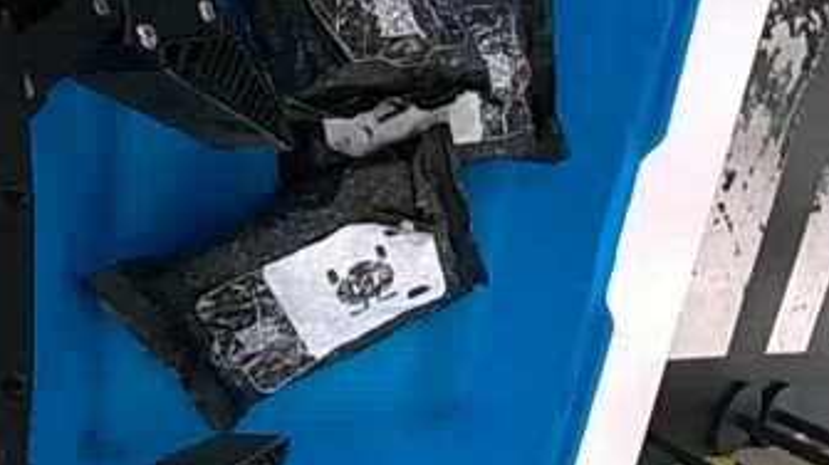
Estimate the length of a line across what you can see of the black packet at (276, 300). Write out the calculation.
Actual size ≈ 13.2 cm
Opposite edges: (155, 354), (468, 218)
Size in the image = √((468 - 155)² + (354 - 218)²) = 341 px
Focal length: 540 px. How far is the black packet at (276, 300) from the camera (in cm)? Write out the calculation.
Depth = focal length · actual size / size in the image = 540 · 13.2 / 341 = 20.9 cm
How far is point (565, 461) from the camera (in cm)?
27.6
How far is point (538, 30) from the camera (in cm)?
24.0
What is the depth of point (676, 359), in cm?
189.1
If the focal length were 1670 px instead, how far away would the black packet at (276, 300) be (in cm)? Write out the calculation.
Depth = focal length · actual size / size in the image = 1670 · 13.2 / 341 = 64.6 cm
